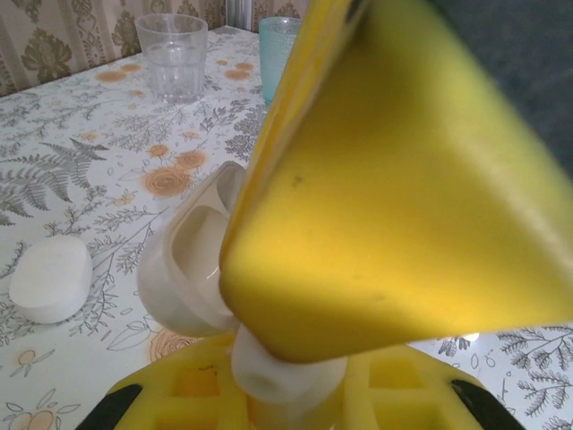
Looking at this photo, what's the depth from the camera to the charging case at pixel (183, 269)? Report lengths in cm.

5.7 cm

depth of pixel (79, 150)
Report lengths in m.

0.359 m

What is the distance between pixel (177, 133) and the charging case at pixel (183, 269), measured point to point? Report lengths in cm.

38.0 cm

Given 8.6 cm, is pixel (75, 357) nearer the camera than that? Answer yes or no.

No

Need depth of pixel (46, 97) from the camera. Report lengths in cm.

43.4 cm

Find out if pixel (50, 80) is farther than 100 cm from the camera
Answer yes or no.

No

